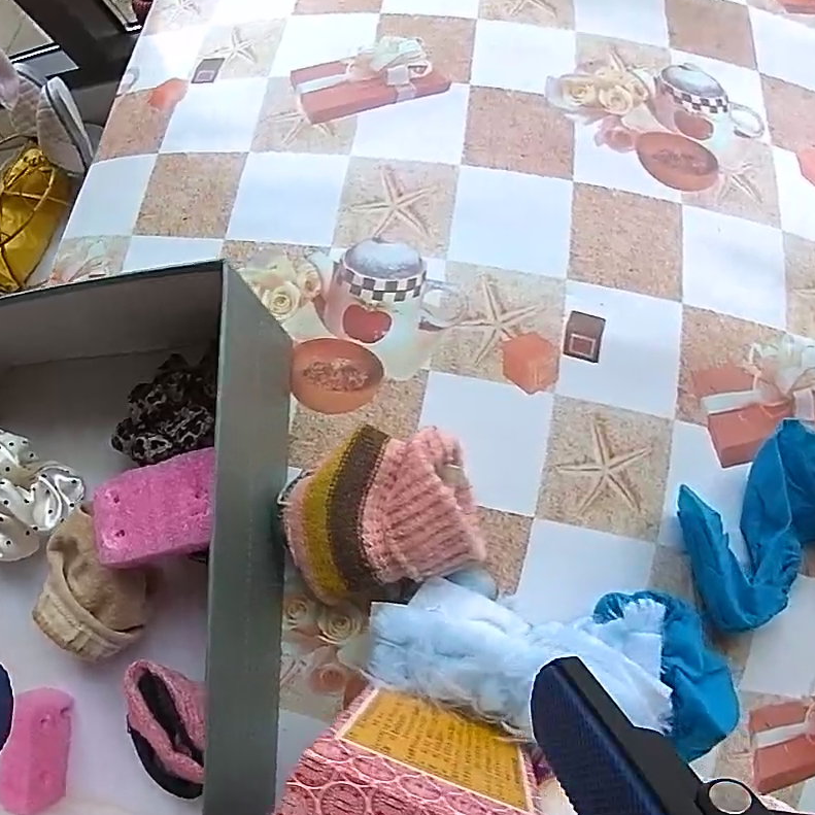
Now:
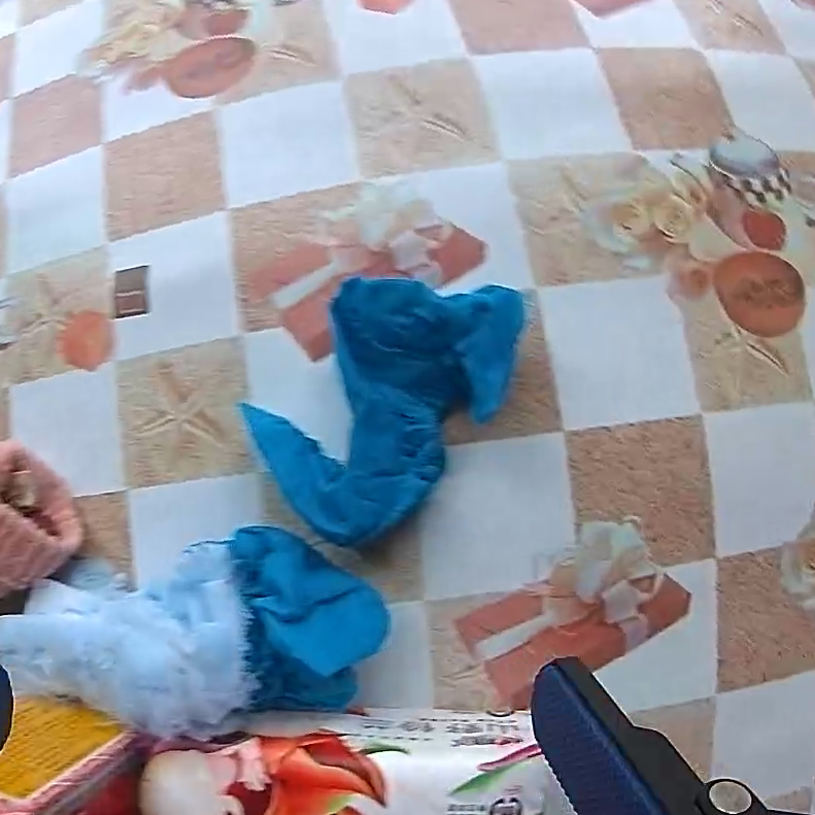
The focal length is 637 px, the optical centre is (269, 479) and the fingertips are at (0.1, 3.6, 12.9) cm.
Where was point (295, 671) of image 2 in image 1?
[694, 726]
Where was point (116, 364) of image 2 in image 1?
[555, 397]
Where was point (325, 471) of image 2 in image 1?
[742, 568]
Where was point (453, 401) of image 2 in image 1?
[809, 541]
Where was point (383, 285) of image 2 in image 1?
out of view
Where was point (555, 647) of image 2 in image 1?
[801, 750]
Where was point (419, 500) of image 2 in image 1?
[776, 610]
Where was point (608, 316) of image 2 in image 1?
out of view
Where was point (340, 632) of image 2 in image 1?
[722, 700]
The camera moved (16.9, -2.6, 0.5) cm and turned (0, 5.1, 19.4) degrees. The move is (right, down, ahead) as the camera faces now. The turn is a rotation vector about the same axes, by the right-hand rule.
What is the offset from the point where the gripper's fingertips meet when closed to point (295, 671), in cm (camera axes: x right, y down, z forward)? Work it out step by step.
In image 1: (694, 726)
Lens distortion: too large to triangulate
Depth by eye: about 21.7 cm
Right of the camera: about 0.9 cm
Down from the camera: about 6.8 cm
From the fingertips = (right, down, depth) - fingertips = (0.9, 6.8, 21.7) - (0.1, 3.6, 12.9) = (0.8, 3.2, 8.8) cm
Between the fingers? no
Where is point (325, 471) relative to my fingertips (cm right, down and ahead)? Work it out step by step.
In image 1: (742, 568)
Lens distortion: too large to triangulate
Depth by eye: about 23.5 cm
Right of the camera = (x - centre x) * depth / focal length = (325 - 269) * 23.5 / 637 = 2.1 cm
Down from the camera = (y - centre y) * depth / focal length = (471 - 479) * 23.5 / 637 = -0.3 cm
From the fingertips = (right, down, depth) - fingertips = (2.1, -0.3, 23.5) - (0.1, 3.6, 12.9) = (2.0, -3.9, 10.6) cm
Between the fingers? no
